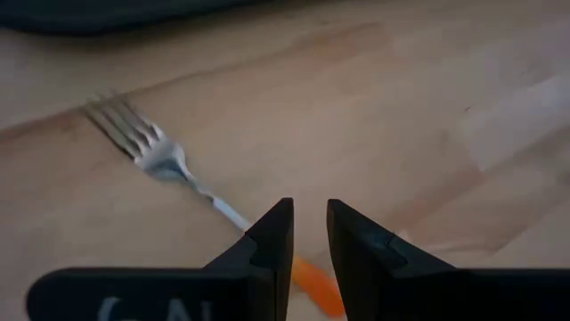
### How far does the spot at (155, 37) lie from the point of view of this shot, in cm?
Looks like 16.5 cm.

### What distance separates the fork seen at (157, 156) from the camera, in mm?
Somewhere near 154 mm.

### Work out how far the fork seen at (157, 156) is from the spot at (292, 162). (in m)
Looks like 0.076 m.

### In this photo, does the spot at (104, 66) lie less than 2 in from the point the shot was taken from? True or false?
False.

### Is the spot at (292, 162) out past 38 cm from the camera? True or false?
False.

